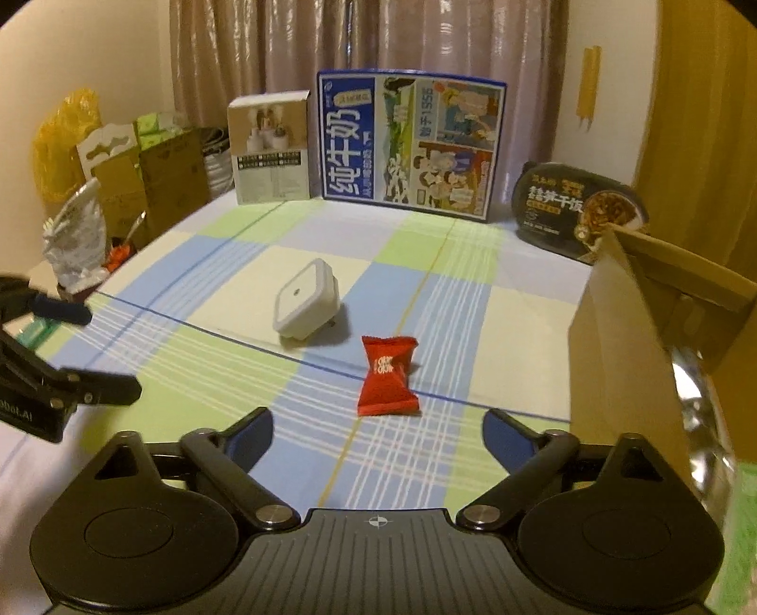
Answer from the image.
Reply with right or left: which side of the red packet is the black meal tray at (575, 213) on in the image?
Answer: right
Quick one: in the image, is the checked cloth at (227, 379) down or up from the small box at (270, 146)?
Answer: down
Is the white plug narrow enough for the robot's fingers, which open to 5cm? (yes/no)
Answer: no
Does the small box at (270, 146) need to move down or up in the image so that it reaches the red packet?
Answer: down
